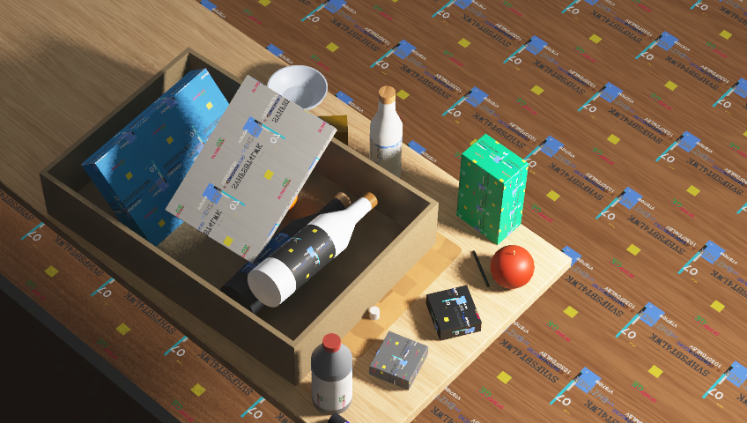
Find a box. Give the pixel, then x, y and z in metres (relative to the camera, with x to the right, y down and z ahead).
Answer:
(398, 360), at (0.043, 0.258, 3.126)

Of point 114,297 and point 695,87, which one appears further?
point 695,87

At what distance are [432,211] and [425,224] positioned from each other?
0.090 feet

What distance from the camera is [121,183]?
10.558 feet

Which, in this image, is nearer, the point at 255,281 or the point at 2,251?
the point at 255,281

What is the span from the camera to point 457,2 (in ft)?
16.445

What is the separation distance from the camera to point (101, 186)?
10.598 feet

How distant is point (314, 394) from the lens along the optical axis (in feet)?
10.058

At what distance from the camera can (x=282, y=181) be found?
10.290 feet

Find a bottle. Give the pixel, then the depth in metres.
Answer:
(306, 253), 3.127 metres

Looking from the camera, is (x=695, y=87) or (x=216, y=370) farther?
(x=695, y=87)

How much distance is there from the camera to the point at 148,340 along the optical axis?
430.5 cm

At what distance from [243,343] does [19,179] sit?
58.2 cm

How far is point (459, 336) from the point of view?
10.472 feet

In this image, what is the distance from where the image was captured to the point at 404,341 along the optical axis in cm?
315.1

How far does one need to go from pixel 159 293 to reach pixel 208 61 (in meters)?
0.474

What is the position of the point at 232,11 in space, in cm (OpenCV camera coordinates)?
(-39.0, -55.0, 497.7)

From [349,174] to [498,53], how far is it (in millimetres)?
1640

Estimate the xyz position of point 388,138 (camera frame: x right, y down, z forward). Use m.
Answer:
(0.028, -0.132, 3.294)
